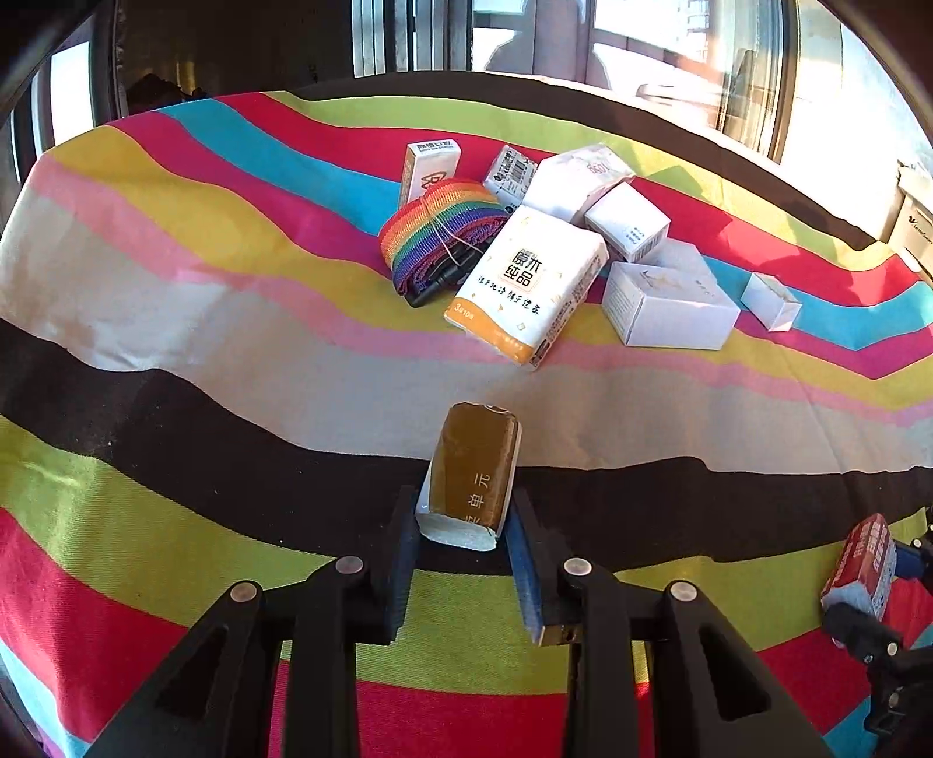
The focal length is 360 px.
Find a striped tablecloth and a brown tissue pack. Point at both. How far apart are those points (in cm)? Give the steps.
Striped tablecloth: at (175, 350), depth ≈ 11.3 cm
Brown tissue pack: at (473, 473), depth ≈ 10.6 cm
Offset across the image ≈ 12.9 cm
Depth offset = 11.3 − 10.6 = 0.7 cm
Distance = √(offset across the image² + depth offset²) = √(12.9² + 0.7²) = 12.9 cm
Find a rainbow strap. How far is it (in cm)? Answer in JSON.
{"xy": [438, 234], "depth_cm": 17.9}
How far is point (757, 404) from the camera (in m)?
0.16
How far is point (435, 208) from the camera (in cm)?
18.3
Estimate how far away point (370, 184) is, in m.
0.24
